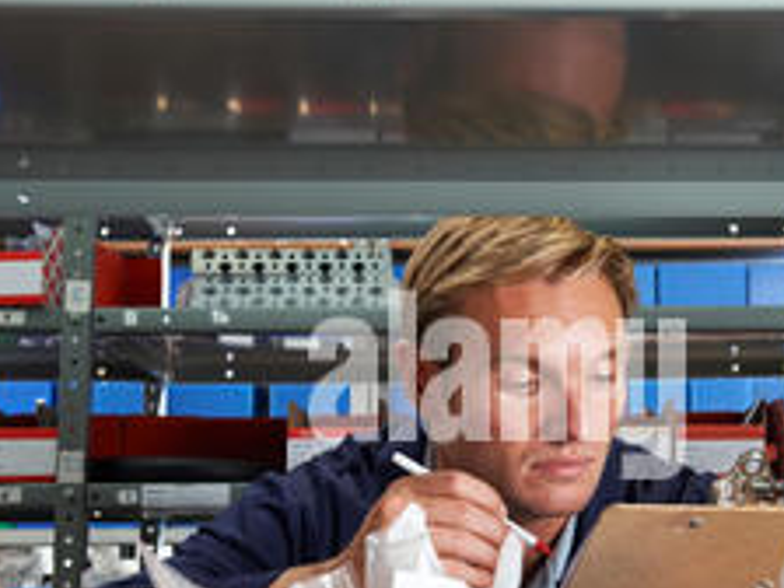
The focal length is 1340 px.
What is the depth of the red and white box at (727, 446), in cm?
330.2
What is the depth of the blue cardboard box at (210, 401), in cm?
566.4
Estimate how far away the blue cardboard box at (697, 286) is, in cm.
471.5
